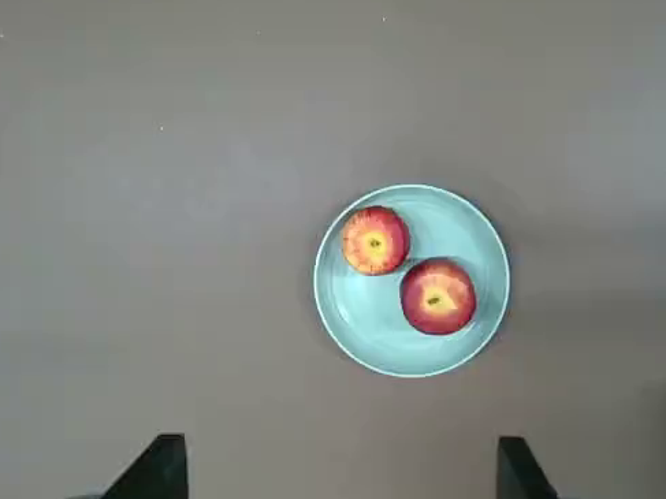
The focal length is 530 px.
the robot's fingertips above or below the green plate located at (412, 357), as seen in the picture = below
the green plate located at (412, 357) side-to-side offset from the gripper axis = 4.3 centimeters to the right
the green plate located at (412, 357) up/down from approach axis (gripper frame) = 8.9 centimeters down
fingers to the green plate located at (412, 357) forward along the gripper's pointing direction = 39.7 centimeters
